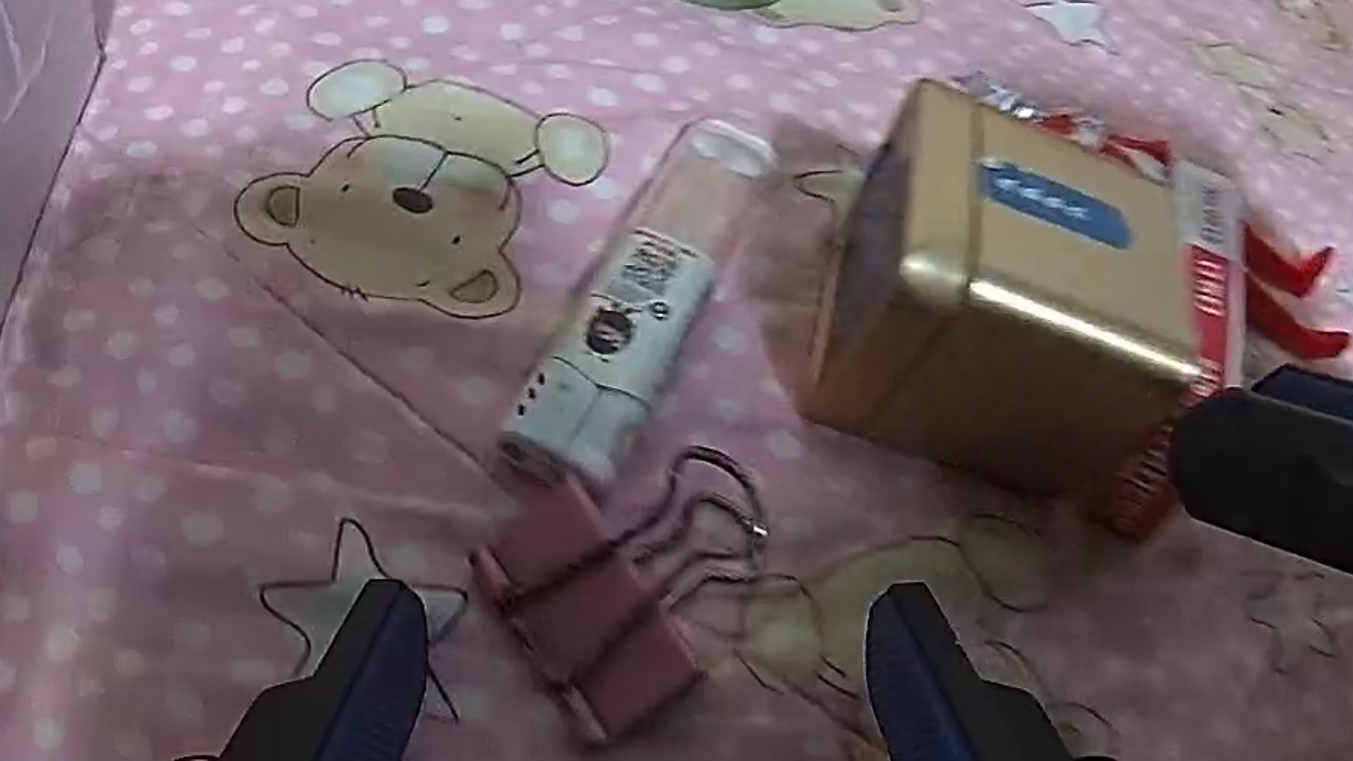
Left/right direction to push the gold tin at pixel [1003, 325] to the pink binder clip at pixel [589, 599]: left.
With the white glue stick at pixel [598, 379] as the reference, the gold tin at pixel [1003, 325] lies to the right in the picture.
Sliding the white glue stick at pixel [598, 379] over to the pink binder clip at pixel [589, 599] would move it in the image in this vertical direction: down.
